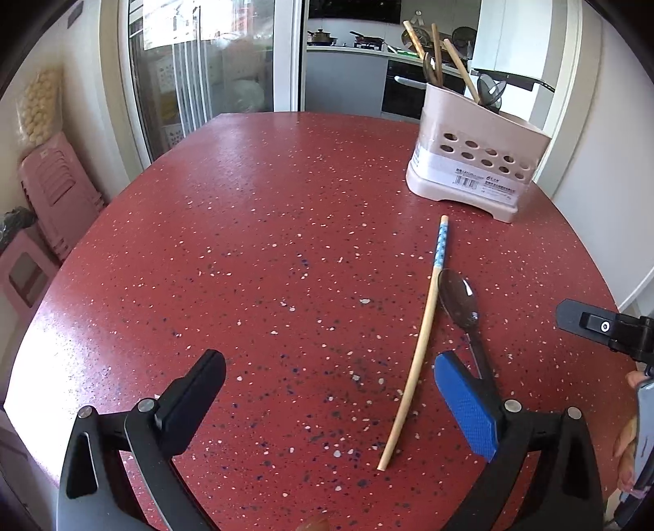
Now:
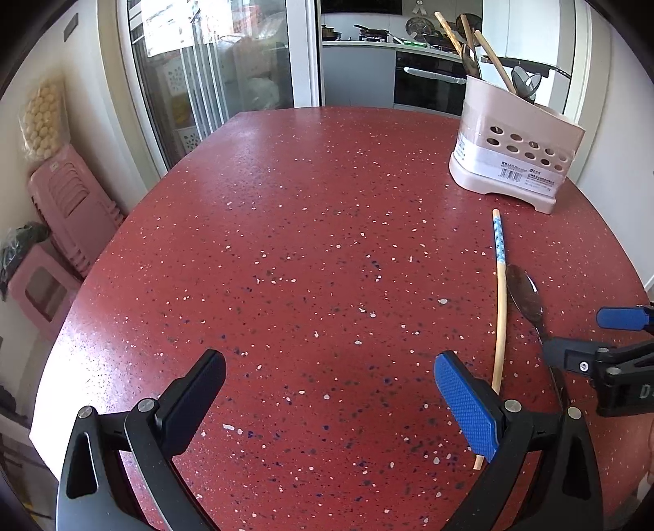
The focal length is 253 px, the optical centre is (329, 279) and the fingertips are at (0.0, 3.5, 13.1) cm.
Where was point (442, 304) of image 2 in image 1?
[363, 304]
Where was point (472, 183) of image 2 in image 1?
[424, 189]
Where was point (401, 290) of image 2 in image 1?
[324, 288]
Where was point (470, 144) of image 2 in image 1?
[424, 151]
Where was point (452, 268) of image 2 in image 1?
[382, 271]
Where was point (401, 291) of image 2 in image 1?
[323, 289]
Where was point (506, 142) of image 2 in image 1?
[461, 149]
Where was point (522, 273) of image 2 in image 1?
[458, 278]
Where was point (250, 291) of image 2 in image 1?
[195, 284]
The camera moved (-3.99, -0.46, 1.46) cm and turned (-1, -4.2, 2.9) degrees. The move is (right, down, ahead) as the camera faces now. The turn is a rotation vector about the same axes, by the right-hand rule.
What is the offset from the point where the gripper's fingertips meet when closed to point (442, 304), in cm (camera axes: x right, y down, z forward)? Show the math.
In image 1: (363, 304)
Lens distortion: too large to triangulate
Depth by eye ≈ 16.2 cm
Right of the camera ≈ 7.8 cm
Down from the camera ≈ 1.7 cm
From the fingertips = (right, down, depth) − fingertips = (7.8, 1.7, 16.2) − (0.0, 3.5, 13.1) = (7.8, -1.8, 3.1) cm
Between the fingers? no
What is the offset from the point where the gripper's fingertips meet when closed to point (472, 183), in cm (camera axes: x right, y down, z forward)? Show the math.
In image 1: (424, 189)
Lens distortion: too large to triangulate
Depth by eye ≈ 24.5 cm
Right of the camera ≈ 16.6 cm
Down from the camera ≈ -11.2 cm
From the fingertips = (right, down, depth) − fingertips = (16.6, -11.2, 24.5) − (0.0, 3.5, 13.1) = (16.6, -14.7, 11.4) cm
Between the fingers? no
